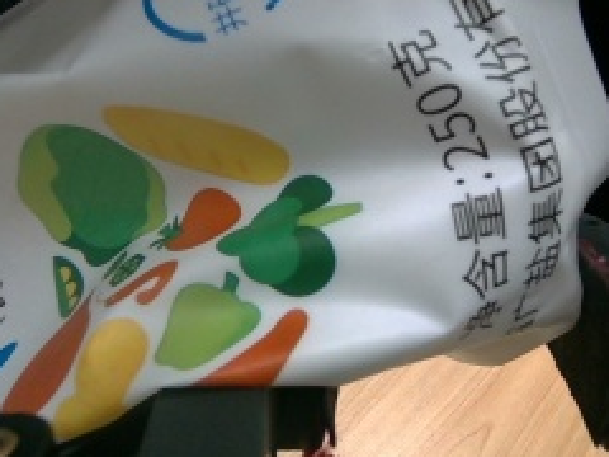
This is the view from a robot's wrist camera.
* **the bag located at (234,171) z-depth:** 7.4 centimeters
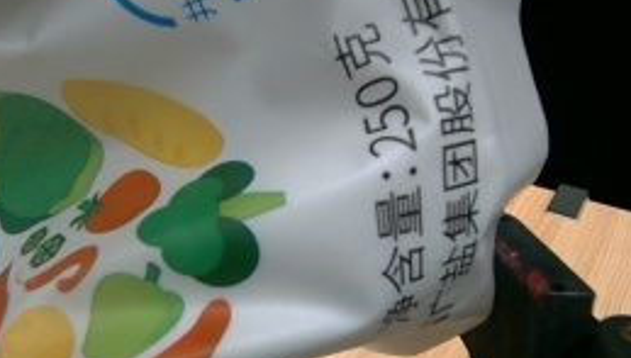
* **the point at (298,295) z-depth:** 6.7 centimeters
